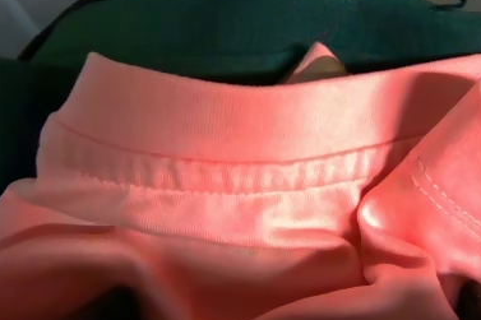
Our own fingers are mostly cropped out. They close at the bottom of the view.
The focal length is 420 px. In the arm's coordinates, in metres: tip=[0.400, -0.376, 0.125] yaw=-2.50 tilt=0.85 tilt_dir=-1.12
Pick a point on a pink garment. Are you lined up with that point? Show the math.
Pink garment: at (296, 209)
Going straight down, the gripper lands at: (282, 306)
Offset right in the image ~ 0.000 m
Offset up in the image ~ 0.018 m
Image right, in the arm's axes = (cos(yaw), sin(yaw)) = (cos(-2.50), sin(-2.50)) = (-0.801, -0.598)
Image up, in the arm's axes = (-sin(yaw), cos(yaw)) = (0.598, -0.801)
Move = offset right * image right + offset up * image up = 0.000 * (-0.801, -0.598) + 0.018 * (0.598, -0.801) = (0.011, -0.014) m
Target = tip + move = (0.400, -0.376) + (0.011, -0.014) = (0.411, -0.390) m
Length of the move = sqrt(0.011**2 + (-0.014)**2) = 0.018 m
Lined up (within 0.02 m)? 0.018 < 0.02, so yes
